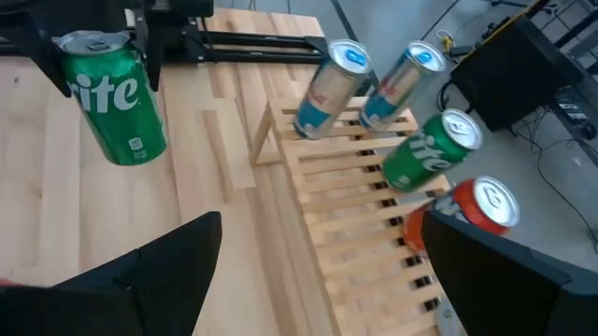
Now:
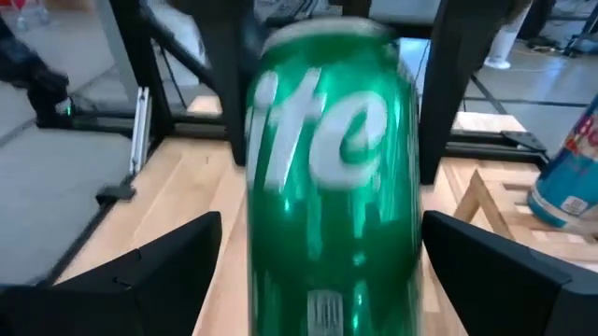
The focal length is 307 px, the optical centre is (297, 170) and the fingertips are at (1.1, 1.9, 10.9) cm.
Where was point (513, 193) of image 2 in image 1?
[287, 116]
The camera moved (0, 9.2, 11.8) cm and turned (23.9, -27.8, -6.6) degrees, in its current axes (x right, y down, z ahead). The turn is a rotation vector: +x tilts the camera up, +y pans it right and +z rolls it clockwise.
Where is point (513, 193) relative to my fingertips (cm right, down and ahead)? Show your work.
Same point in image 1: (287, 116)
Lens distortion: small
Corrected for the turn = (287, 116) rotated by (-23.9, 27.8, 6.6) degrees = (449, 259)
Disparity in y = 259 − 193 = 66 px
Pixels from centre = 259 − 170 = 89 px
Depth = (focal length × move down − pixels from centre × move ahead) ÷ disparity = (307 × 9.2 − 89 × 11.8) ÷ 66 = (2824.4 − 1050.2) ÷ 66 = 1774.2 ÷ 66 = 26.9 cm
Right of the camera ≈ 19.3 cm
Down from the camera ≈ 2.1 cm
From the fingertips = (right, down, depth) − fingertips = (19.3, 2.1, 26.9) − (1.1, 1.9, 10.9) = (18.2, 0.2, 16.0) cm
Would the fingertips close on that exact spot? no
